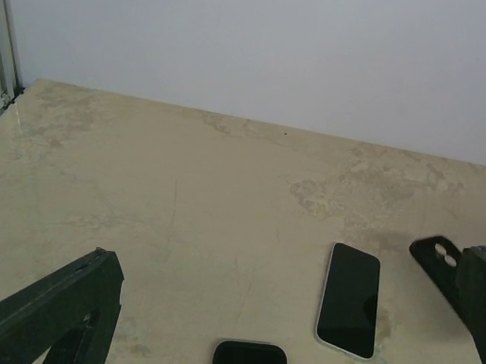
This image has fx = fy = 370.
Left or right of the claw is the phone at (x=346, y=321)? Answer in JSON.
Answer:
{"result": "right"}
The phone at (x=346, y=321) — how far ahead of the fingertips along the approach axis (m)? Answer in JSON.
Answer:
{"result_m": 0.23}
